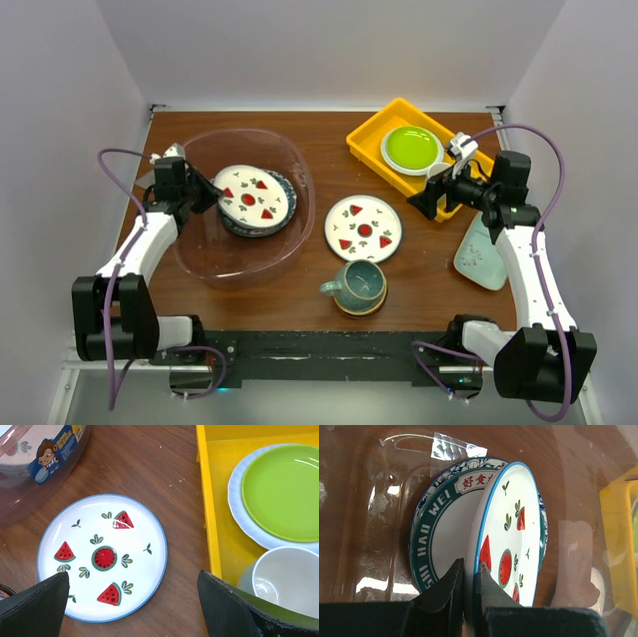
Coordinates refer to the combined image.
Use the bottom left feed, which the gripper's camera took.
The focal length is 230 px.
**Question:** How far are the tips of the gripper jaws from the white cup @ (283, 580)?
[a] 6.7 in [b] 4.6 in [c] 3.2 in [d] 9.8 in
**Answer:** [d] 9.8 in

